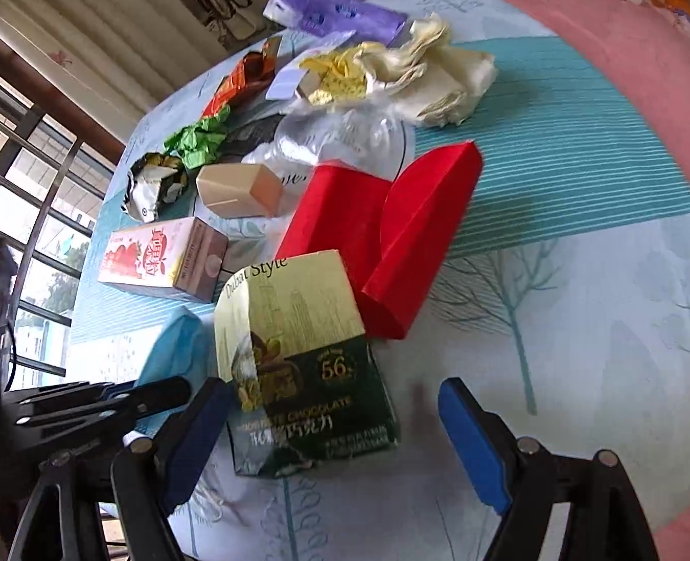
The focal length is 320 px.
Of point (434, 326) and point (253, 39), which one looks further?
point (253, 39)

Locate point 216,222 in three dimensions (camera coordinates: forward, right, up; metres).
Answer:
(0.239, -0.105, 0.049)

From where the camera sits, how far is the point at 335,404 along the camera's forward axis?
119mm

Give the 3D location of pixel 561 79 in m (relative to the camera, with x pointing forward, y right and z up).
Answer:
(0.175, 0.185, 0.174)

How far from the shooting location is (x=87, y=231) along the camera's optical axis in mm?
579

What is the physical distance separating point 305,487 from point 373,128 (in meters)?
0.21

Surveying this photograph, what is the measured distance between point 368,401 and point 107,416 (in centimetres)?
12.3

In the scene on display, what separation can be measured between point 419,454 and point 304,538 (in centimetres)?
8.2

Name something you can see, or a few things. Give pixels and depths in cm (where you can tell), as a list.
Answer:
- chocolate box [302,353]: 12.7 cm
- pink bed [640,46]
- mask [175,348]: 16.8 cm

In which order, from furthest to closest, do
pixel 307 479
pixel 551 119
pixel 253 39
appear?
pixel 253 39 → pixel 551 119 → pixel 307 479

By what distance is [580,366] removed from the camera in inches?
4.51

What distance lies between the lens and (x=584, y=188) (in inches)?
5.60

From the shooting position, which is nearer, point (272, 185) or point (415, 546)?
point (415, 546)

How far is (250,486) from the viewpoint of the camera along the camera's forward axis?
14.8cm

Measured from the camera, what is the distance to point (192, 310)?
213 millimetres

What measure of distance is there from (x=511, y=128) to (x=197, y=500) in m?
0.33

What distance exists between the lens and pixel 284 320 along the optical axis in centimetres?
13.2

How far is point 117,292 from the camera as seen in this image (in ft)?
0.88
